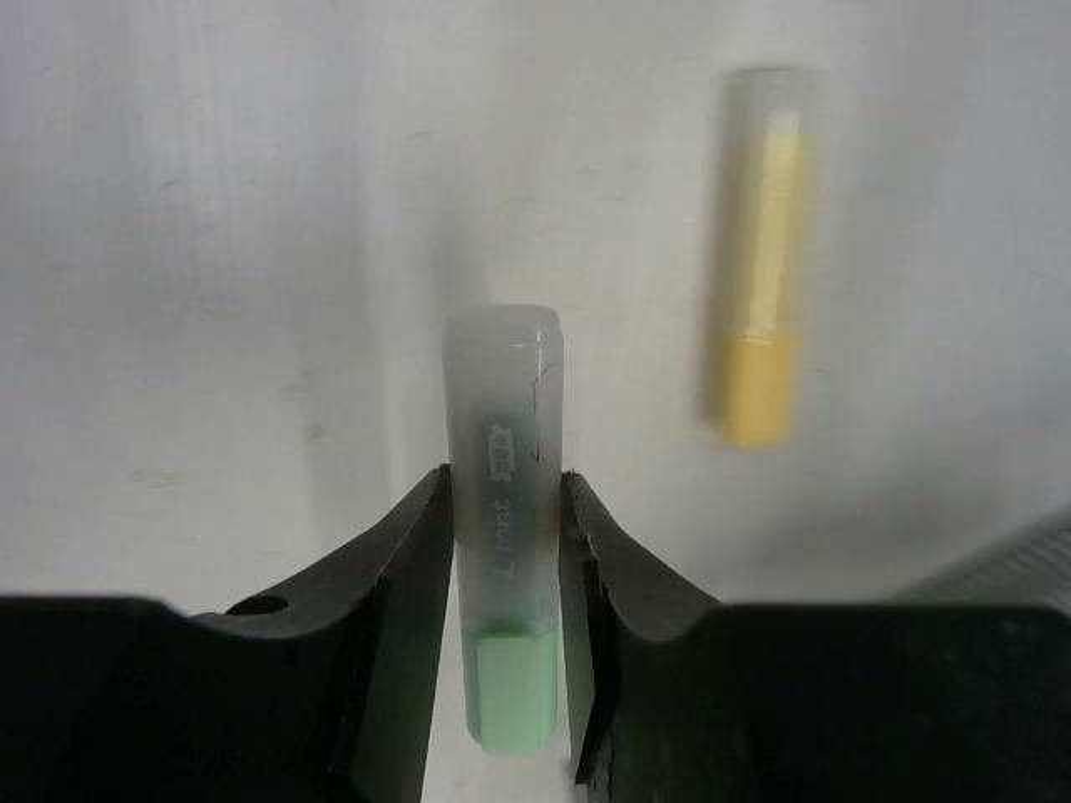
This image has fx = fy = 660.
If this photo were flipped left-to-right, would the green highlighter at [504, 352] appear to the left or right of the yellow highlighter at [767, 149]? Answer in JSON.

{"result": "right"}

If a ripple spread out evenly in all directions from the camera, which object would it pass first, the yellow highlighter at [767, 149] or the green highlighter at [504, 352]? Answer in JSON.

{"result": "the green highlighter"}

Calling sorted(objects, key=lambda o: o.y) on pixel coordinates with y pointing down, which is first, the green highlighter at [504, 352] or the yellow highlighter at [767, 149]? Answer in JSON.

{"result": "the yellow highlighter"}

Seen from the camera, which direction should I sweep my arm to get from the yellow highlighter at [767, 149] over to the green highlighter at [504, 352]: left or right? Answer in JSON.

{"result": "left"}

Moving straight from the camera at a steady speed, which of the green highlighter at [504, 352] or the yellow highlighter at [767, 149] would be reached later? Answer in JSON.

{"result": "the yellow highlighter"}

